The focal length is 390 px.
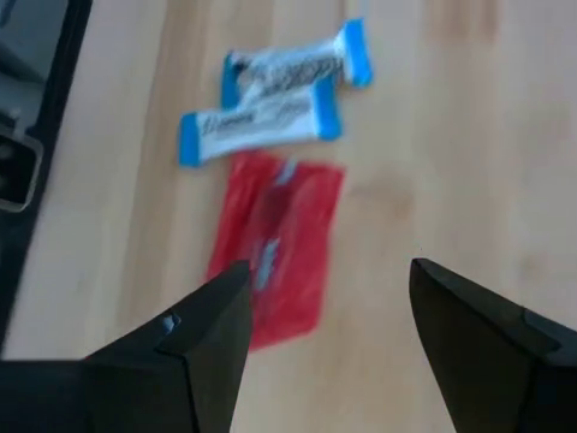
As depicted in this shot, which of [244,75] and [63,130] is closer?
[244,75]

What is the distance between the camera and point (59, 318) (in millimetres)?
233

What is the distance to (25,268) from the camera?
246 millimetres

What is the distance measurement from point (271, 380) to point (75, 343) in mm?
117

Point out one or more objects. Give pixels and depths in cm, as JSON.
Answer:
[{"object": "flat shiny red packet", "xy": [274, 245], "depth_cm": 20.3}]

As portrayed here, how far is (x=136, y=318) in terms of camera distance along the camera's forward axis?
22.2 centimetres

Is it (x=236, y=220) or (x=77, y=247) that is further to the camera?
(x=77, y=247)

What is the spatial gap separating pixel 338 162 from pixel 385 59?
0.068 m

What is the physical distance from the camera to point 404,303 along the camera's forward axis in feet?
0.622

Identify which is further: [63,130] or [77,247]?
[63,130]

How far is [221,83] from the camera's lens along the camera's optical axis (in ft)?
0.787

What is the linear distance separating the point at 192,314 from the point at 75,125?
240 millimetres

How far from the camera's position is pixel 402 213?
0.656 ft

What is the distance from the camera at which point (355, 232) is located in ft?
0.668

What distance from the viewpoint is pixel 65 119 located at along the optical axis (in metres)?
0.267

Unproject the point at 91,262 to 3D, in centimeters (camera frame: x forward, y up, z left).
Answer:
(23.7, -2.7, 11.6)

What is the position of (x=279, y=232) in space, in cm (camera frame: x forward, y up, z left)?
(20.5, -0.8, 0.4)

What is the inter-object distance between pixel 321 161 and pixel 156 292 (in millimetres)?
117
